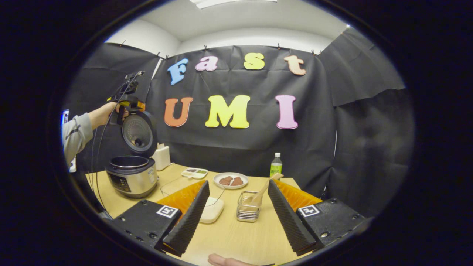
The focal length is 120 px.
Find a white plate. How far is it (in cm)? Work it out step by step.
Location: (229, 174)
Edges: (213, 180), (248, 180)
Size in the image = 248 - 213 = 35 px
Physical size ≈ 20.6 cm
Depth = focal length × physical size / size in the image = 120 × 20.6 / 35 = 70.6 cm
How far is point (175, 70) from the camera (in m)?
0.936
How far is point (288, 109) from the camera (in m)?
0.844
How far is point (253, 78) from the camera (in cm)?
93.0
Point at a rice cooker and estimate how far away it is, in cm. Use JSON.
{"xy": [140, 139], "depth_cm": 45.6}
